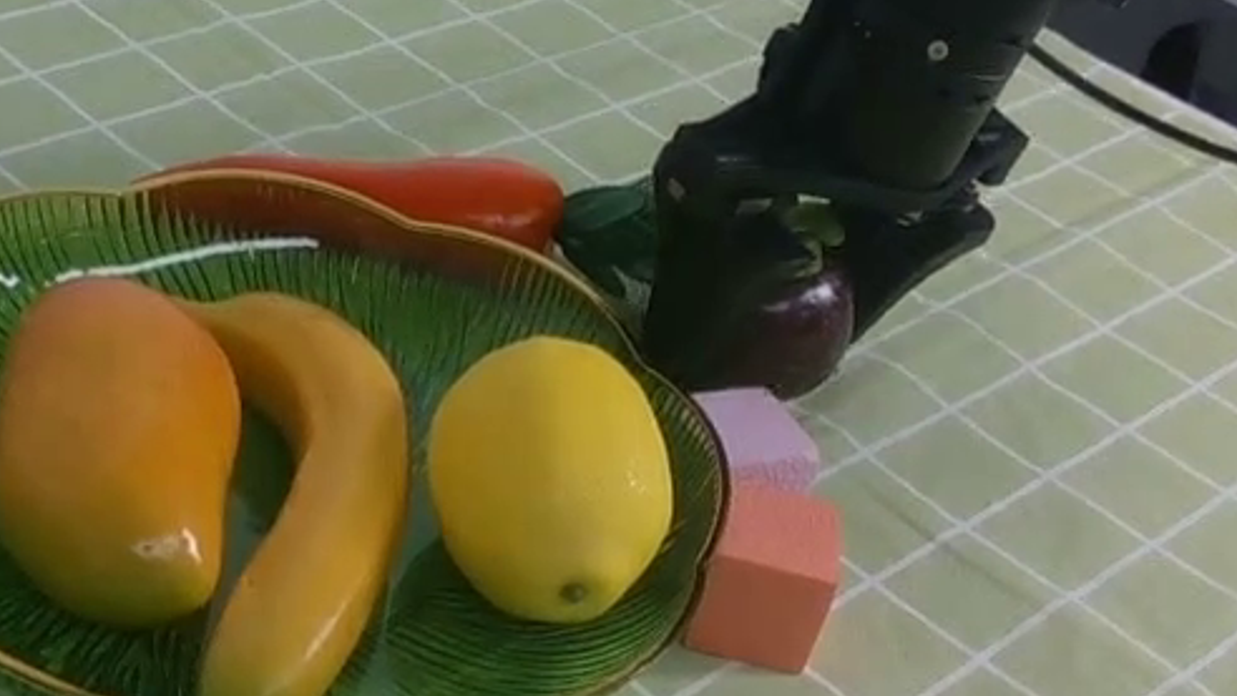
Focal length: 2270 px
the lemon at [546, 438] physical width (centimetres) = 6
